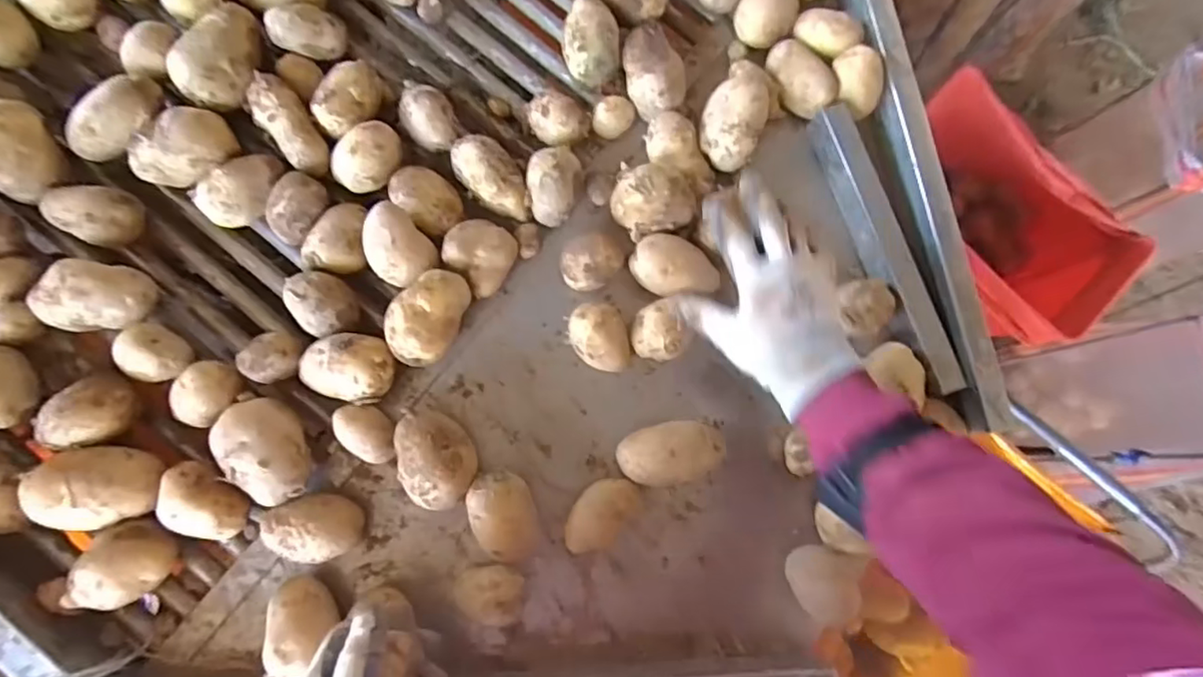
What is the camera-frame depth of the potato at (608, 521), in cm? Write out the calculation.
Edges: (629, 480), (569, 551)
Physical span across the line of sight ≈ 8.1 cm
Span in the image = √((629 - 569)² + (551 - 480)²) = 93 px
Focal length ≈ 610 px
Depth = focal length · physical span / span in the image = 610 · 8.1 / 93 = 53.1 cm
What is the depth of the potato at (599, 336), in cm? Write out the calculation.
Edges: (603, 301), (603, 371)
Physical span across the line of sight ≈ 6.4 cm
Span in the image = 371 - 301 = 70 px
Depth = focal length · physical span / span in the image = 610 · 6.4 / 70 = 55.8 cm
